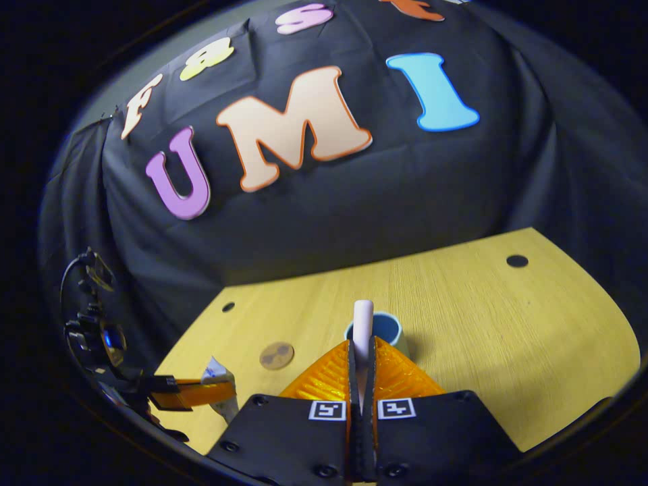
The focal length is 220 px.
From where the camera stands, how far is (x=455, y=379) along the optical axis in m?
0.19

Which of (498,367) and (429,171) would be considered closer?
(498,367)

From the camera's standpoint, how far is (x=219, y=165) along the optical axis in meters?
0.54

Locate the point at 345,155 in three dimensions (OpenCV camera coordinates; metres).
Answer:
(0.046, -0.244, 0.491)

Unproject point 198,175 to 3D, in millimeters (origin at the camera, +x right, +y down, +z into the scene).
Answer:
(-388, -225, 543)

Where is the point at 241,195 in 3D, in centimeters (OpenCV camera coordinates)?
(-24.2, -15.4, 58.1)

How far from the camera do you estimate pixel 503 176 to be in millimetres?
401

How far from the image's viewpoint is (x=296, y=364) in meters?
0.34

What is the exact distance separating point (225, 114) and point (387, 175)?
0.51m

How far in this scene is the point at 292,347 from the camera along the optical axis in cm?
38.2

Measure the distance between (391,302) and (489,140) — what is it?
0.52 metres

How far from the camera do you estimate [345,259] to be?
614 mm

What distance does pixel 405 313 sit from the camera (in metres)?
0.36

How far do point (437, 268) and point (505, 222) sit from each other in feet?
0.94

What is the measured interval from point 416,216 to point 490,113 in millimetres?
397

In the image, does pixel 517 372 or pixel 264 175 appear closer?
pixel 517 372

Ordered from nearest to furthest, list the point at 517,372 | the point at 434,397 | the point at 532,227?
the point at 434,397, the point at 517,372, the point at 532,227

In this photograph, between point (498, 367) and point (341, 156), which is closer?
point (498, 367)

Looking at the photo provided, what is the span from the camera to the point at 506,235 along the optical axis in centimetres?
43.0

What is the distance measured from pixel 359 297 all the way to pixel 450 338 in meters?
0.23

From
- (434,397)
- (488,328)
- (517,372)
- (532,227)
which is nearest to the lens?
(434,397)

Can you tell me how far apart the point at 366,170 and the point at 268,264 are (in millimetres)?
435

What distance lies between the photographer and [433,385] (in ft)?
0.22
